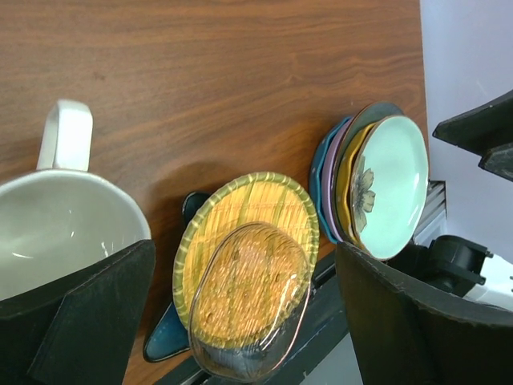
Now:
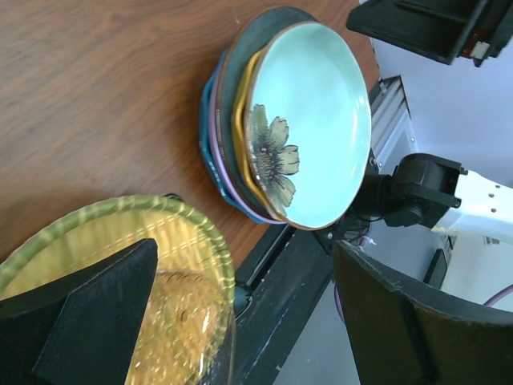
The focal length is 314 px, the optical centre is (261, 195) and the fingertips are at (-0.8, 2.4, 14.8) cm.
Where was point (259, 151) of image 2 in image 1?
[355, 185]
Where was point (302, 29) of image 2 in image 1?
[401, 119]
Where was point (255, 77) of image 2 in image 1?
[368, 137]
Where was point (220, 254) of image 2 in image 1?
[313, 244]
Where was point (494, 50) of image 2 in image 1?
out of view
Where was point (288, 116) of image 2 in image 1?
[375, 171]
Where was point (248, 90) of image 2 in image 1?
[362, 143]
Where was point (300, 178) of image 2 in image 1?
[371, 217]
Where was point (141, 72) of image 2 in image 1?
[294, 113]
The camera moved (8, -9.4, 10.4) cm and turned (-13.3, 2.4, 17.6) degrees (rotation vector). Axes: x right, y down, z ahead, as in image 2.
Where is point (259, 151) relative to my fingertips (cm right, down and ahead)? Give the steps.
Same point in image 1: (355, 185)
Lens distortion: small
Without the rotation = (355, 185) rotated by (13.3, -2.4, -17.6) degrees = (326, 84)
Shift in x = 326 − 259 = 67 px
Pixels from centre = 326 − 261 = 65 px
Depth = (focal length × move right − pixels from centre × move ahead) / shift = (314 × 8 − 65 × 10.4) / 67 = (2512 − 676) / 67 = 1836 / 67 = 27.4 cm
Right of the camera = (x − centre x) × depth / focal length = (259 − 261) × 27.4 / 314 = -0.2 cm
Down from the camera = (y − centre y) × depth / focal length = (151 − 195) × 27.4 / 314 = -3.8 cm
From the fingertips = (right, down, depth) − fingertips = (-0.2, -3.8, 27.4) − (-0.8, 2.4, 14.8) = (0.6, -6.2, 12.6) cm
Would the fingertips close on that exact spot? no
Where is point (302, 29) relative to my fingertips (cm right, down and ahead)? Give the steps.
Same point in image 1: (401, 119)
Lens distortion: small
Without the rotation = (401, 119) rotated by (13.3, -2.4, -17.6) degrees = (356, -3)
Shift in x = 356 − 302 = 54 px
Pixels from centre = 356 − 261 = 95 px
Depth = (focal length × move right − pixels from centre × move ahead) / shift = (314 × 8 − 95 × 10.4) / 54 = (2512 − 988) / 54 = 1524 / 54 = 28.2 cm
Right of the camera = (x − centre x) × depth / focal length = (302 − 261) × 28.2 / 314 = 3.7 cm
Down from the camera = (y − centre y) × depth / focal length = (29 − 195) × 28.2 / 314 = -14.9 cm
From the fingertips = (right, down, depth) − fingertips = (3.7, -14.9, 28.2) − (-0.8, 2.4, 14.8) = (4.5, -17.3, 13.4) cm
Would the fingertips close on that exact spot? no
